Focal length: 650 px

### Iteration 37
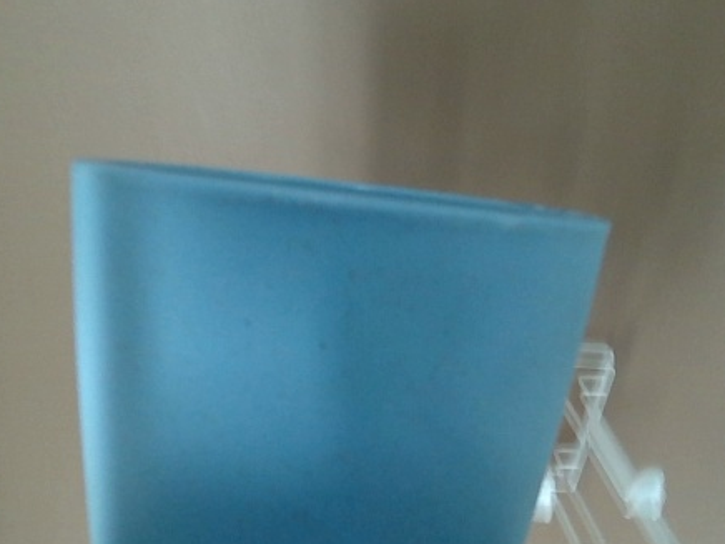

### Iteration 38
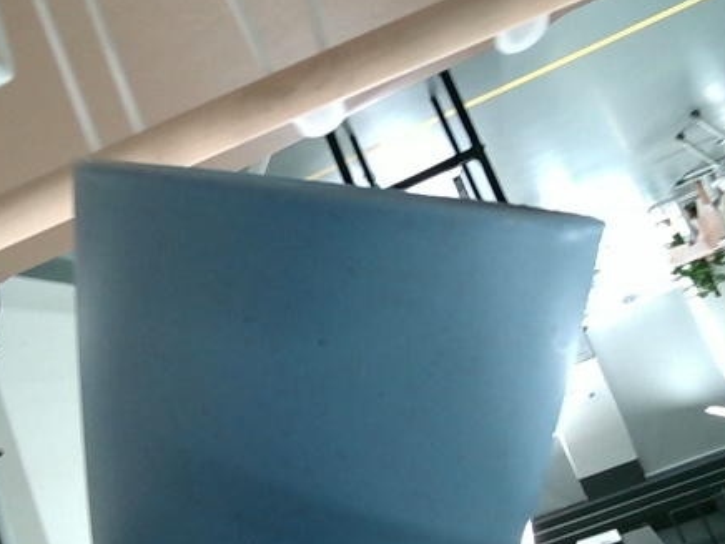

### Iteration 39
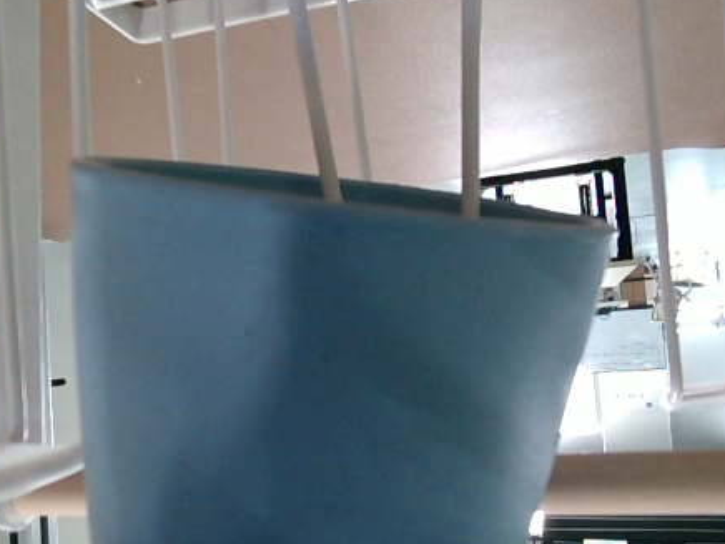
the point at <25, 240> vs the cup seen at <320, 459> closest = the cup seen at <320, 459>
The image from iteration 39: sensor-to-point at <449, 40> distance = 297 millimetres
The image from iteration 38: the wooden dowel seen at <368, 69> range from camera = 174 millimetres
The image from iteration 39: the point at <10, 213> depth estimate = 174 millimetres
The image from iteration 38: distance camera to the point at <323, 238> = 73 millimetres
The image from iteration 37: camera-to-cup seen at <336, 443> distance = 91 millimetres
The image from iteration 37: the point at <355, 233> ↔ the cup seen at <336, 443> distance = 30 millimetres
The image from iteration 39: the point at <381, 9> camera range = 267 millimetres
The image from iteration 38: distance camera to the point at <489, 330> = 79 millimetres
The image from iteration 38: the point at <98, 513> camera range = 91 millimetres
